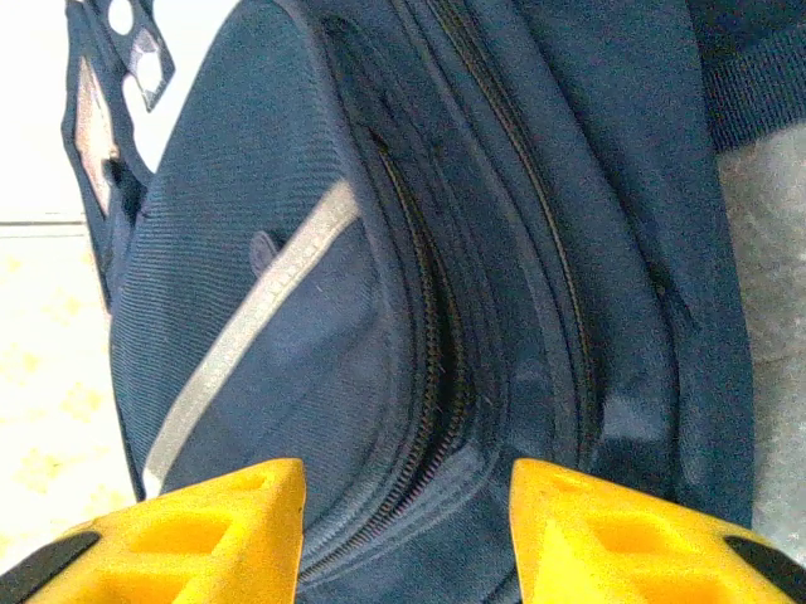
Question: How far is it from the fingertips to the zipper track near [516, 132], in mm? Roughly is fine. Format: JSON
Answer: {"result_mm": 71}

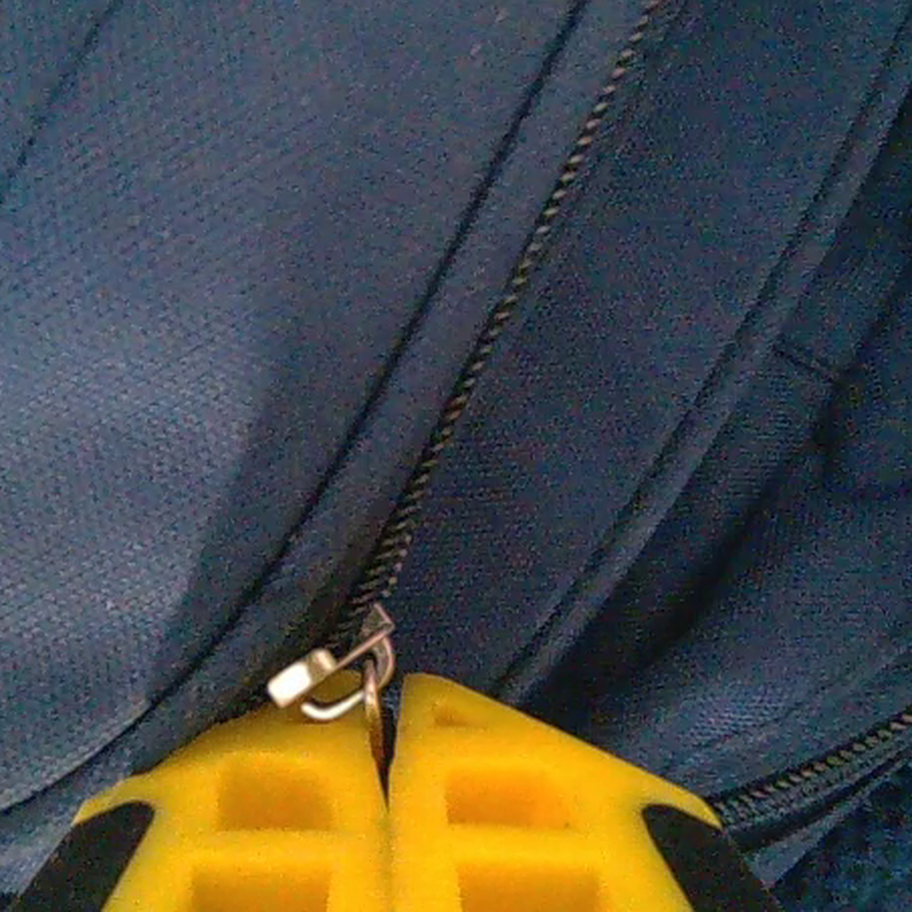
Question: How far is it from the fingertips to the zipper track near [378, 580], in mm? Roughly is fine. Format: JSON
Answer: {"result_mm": 21}

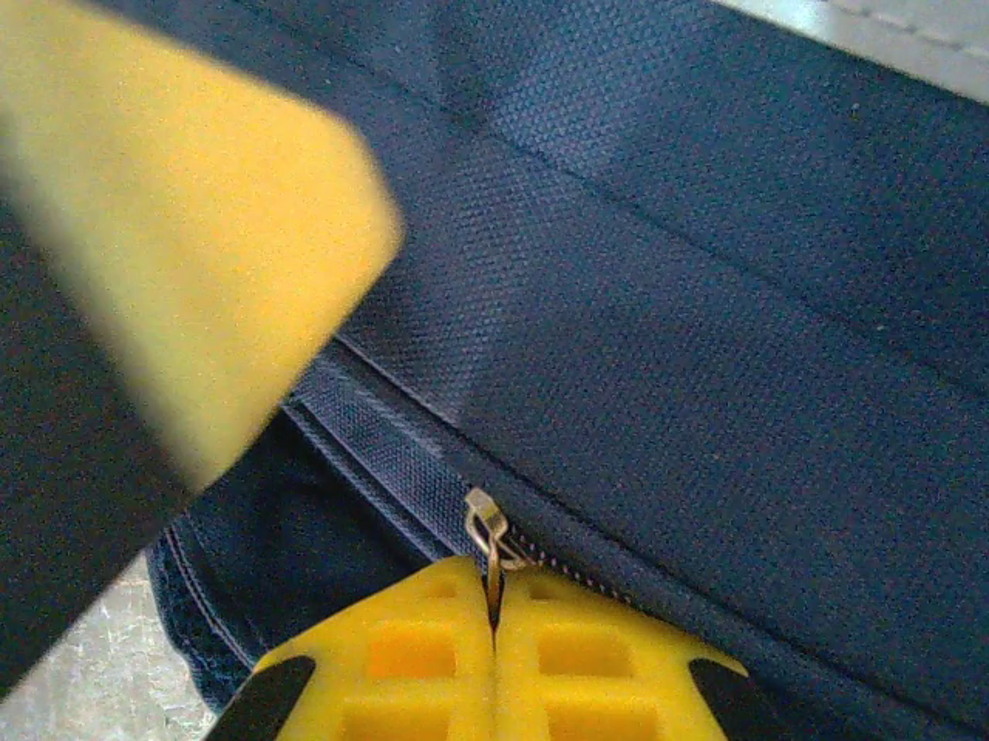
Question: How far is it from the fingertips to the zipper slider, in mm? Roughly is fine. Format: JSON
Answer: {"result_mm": 18}

